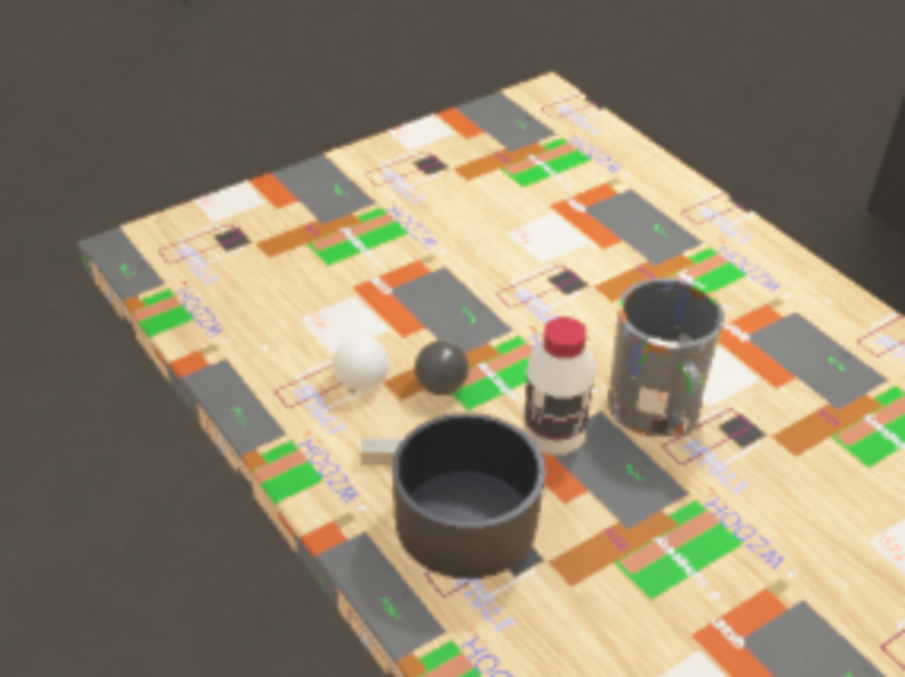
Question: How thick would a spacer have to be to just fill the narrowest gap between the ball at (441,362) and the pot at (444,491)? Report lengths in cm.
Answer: 6

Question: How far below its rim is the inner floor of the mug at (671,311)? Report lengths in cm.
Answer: 9

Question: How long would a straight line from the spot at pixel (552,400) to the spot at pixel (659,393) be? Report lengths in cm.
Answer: 8

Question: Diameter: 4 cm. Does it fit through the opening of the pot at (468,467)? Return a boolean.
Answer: True

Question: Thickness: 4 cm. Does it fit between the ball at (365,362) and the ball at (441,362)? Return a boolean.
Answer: False

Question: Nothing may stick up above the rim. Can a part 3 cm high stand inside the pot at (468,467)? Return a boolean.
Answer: True

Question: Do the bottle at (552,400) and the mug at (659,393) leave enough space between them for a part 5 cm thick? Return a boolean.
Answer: False

